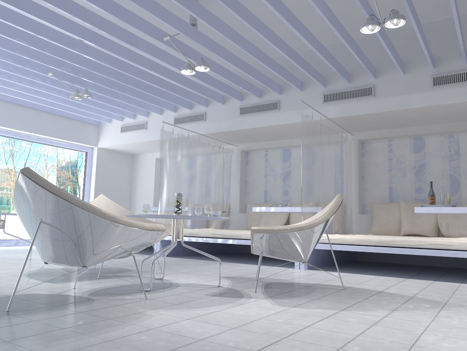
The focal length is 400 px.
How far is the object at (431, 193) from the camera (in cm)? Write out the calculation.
Edge pixels: (431, 181), (431, 205)
True size ≈ 28.6 cm
Size in the image = 205 − 181 = 24 px
Distance from the camera = focal length × true size / size in the image = 400 × 28.6 / 24 = 476.7 cm
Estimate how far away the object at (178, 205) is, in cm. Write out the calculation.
Edge pixels: (178, 192), (177, 214)
True size ≈ 17.9 cm
Size in the image = √((178 − 177)² + (214 − 192)²) = 22 px
Distance from the camera = focal length × true size / size in the image = 400 × 17.9 / 22 = 325.5 cm
